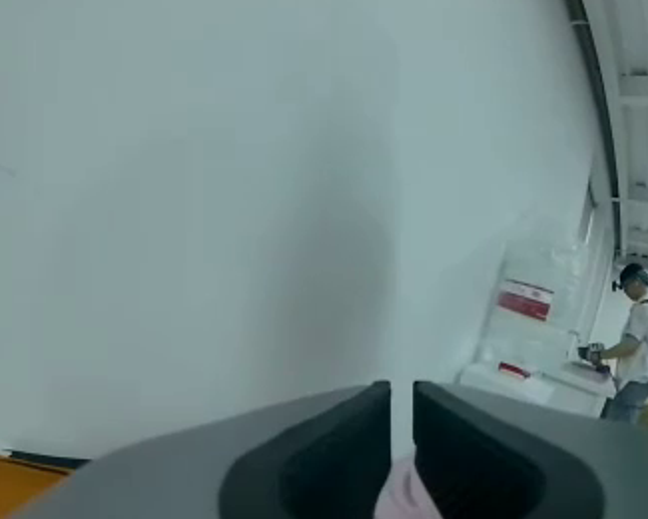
Guess how far pixel column 563, row 342 is from the lens.
1) 59.5 in
2) 31.0 in
2) 31.0 in
Find the distance between pixel column 345, row 240 and pixel column 327, row 80.
1) 85.0 in
2) 11.6 in
3) 22.5 in
4) 43.8 in
2) 11.6 in
How far is pixel column 563, row 342 located from pixel column 531, row 34?
1) 46.6 in
2) 65.6 in
1) 46.6 in
depth from camera for pixel column 290, row 338
1) 22.0 in
2) 8.3 in
3) 13.5 in
1) 22.0 in
Roughly how much farther back than pixel column 391, row 10 is pixel column 531, row 34?
1) 19.1 in
2) 12.1 in
3) 30.1 in
2) 12.1 in
Based on this photo, what's the distance between pixel column 391, row 10 and pixel column 290, row 338?
1) 120.7 in
2) 57.0 in
3) 26.9 in
4) 12.7 in
3) 26.9 in
For this image, determine the depth of pixel column 345, row 240.
1) 7.1 in
2) 22.8 in
3) 12.7 in
2) 22.8 in
How far is pixel column 148, row 410 from me, looking through this camera?
1) 11.7 in
2) 26.7 in
3) 17.7 in
4) 7.8 in
3) 17.7 in
